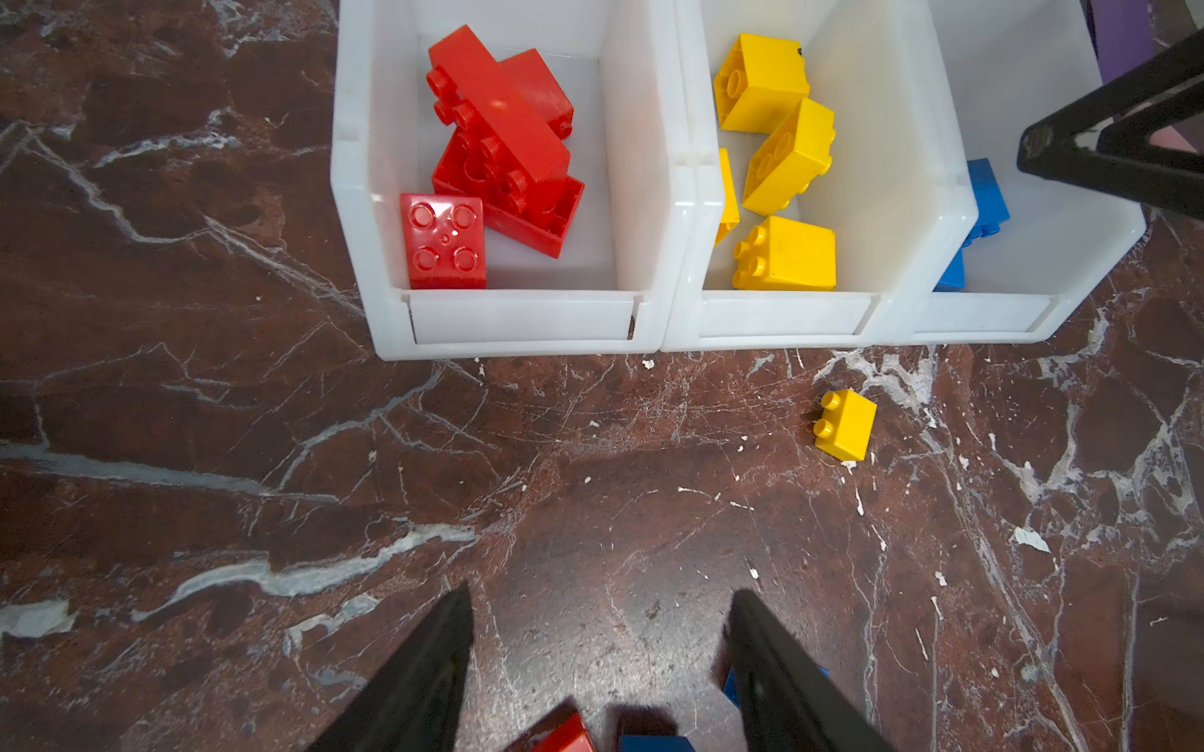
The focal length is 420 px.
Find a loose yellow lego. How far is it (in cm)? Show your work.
Location: (845, 425)
Endpoints: (836, 457), (851, 390)
Apparent span = √((851 - 836)² + (457 - 390)²) = 69 px
Real span ≈ 3.5 cm
Depth = focal length · real span / apparent span = 420 · 3.5 / 69 = 21.3 cm
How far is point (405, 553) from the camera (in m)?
0.19
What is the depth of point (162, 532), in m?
0.17
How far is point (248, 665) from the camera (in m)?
0.17
